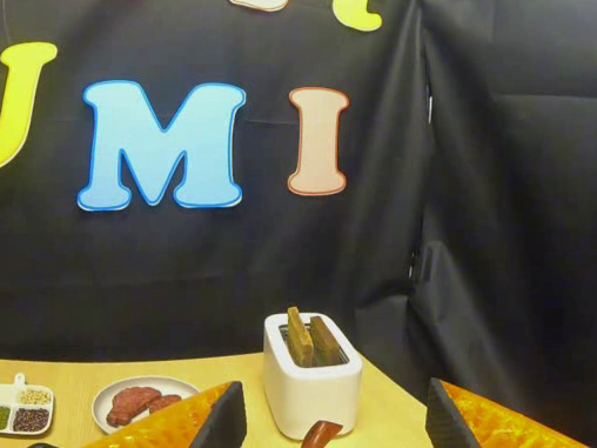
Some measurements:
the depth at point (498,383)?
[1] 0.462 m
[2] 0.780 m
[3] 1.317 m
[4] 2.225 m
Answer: [2] 0.780 m
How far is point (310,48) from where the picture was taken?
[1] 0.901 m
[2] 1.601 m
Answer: [1] 0.901 m
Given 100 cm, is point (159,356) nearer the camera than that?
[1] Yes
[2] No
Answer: [1] Yes
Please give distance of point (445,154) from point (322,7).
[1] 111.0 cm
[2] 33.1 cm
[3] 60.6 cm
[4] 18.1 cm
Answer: [3] 60.6 cm
